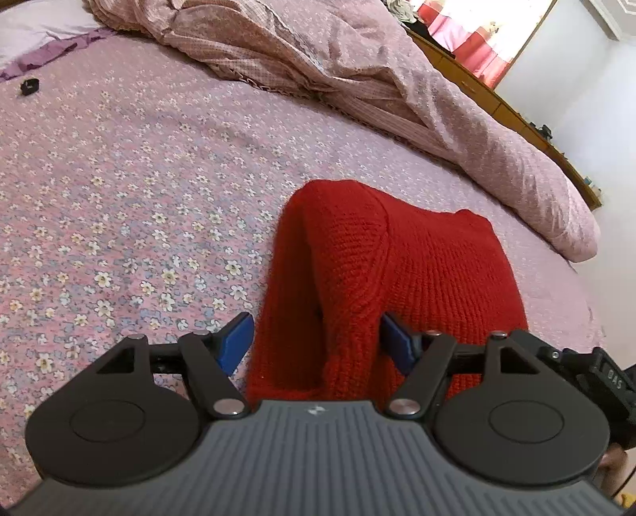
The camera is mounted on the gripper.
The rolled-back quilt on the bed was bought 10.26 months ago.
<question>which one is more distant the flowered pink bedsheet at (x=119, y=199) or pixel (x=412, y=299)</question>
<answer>Comparing pixel (x=412, y=299) and the flowered pink bedsheet at (x=119, y=199), the more distant object is the flowered pink bedsheet at (x=119, y=199).</answer>
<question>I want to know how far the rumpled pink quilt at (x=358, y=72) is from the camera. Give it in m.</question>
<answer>The z-distance from the camera to the rumpled pink quilt at (x=358, y=72) is 0.445 m.</answer>
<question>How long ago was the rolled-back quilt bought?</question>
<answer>The quilt was bought 10.26 months ago.</answer>
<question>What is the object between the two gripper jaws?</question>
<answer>It is a folded red knitted garment.</answer>
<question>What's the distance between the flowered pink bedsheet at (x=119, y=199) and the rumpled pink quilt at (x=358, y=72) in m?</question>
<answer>From the flowered pink bedsheet at (x=119, y=199) to the rumpled pink quilt at (x=358, y=72) it is 0.430 m.</answer>
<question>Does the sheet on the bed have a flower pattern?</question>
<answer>Yes, the sheet is covered in small flowers.</answer>
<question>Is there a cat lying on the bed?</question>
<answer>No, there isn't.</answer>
